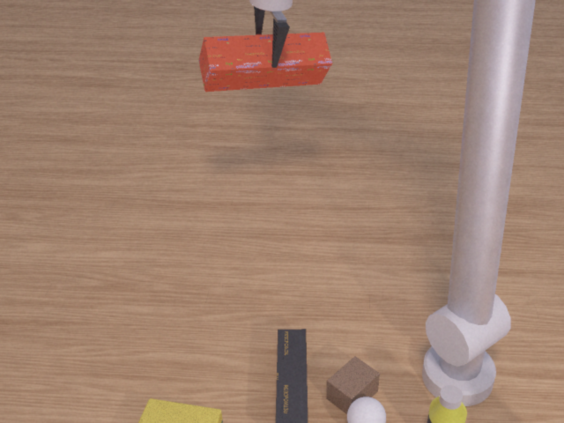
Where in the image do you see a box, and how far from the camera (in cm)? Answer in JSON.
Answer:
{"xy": [352, 383], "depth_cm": 101.1}

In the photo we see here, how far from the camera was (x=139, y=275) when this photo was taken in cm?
128.4

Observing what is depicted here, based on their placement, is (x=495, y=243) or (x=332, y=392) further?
(x=332, y=392)

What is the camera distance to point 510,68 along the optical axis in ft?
2.417

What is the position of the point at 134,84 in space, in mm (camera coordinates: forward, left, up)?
(1921, 415, 359)

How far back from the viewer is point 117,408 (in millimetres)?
1045

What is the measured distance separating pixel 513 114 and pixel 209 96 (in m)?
1.193

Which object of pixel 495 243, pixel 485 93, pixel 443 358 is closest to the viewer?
pixel 485 93

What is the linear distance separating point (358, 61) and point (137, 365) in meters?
1.232

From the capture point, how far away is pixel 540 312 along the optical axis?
1.177 metres

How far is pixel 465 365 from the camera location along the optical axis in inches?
39.35

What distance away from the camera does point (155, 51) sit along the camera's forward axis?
2095 mm

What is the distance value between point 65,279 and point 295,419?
55.2 centimetres

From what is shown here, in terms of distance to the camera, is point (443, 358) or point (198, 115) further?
point (198, 115)

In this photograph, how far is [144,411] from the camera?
1.004 meters

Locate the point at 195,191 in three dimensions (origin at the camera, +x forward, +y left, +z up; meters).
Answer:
(1.497, 0.191, 0.044)

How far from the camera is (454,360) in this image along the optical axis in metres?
0.977

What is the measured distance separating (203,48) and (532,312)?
732 millimetres
